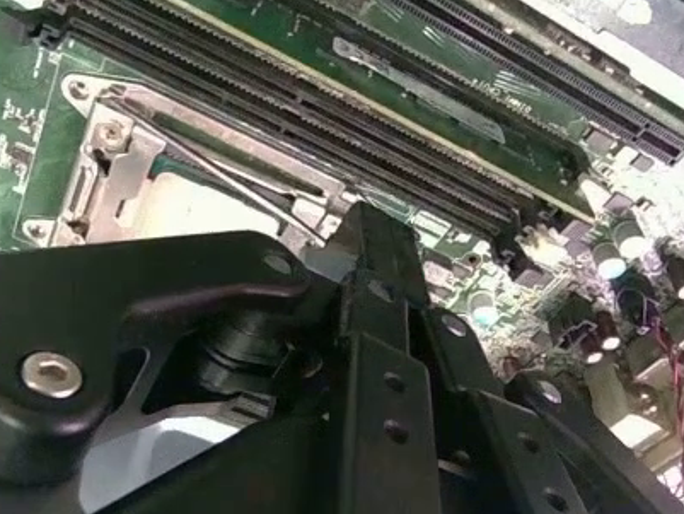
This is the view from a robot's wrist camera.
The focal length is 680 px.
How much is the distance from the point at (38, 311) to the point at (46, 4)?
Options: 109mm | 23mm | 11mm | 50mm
109mm

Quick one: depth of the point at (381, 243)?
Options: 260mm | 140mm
140mm

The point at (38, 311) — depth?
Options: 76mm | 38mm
76mm

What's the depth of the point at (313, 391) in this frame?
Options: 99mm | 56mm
99mm

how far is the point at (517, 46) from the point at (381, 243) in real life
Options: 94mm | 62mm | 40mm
62mm

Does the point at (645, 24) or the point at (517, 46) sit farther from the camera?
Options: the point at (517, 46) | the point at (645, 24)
the point at (517, 46)

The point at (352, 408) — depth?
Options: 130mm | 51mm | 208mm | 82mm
82mm

